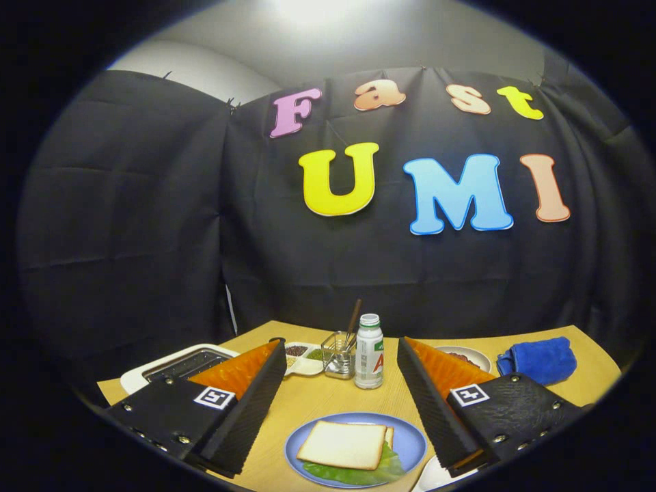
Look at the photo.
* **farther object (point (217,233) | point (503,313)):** point (217,233)
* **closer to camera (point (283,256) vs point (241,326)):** point (283,256)
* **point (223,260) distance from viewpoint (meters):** 1.05
